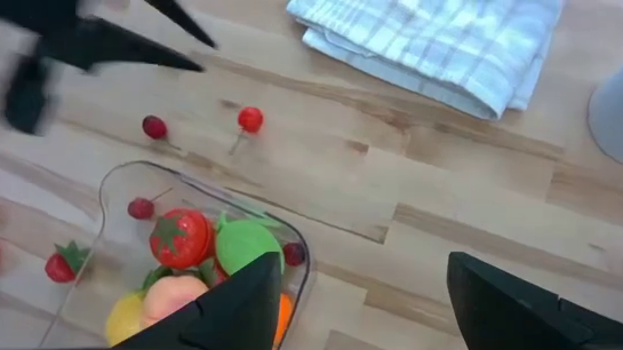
Is the red tomato at (x=182, y=235) on the left or right of the gripper as seen in the photo? Format: JSON

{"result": "left"}

The lime-green fruit at (x=245, y=239) or the produce-filled tupperware — which is the hand nearer to? Format: JSON

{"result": "lime-green fruit"}

Report the depth value at the red tomato at (x=182, y=235). [cm] No need to be exact. Format: JSON

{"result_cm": 31}

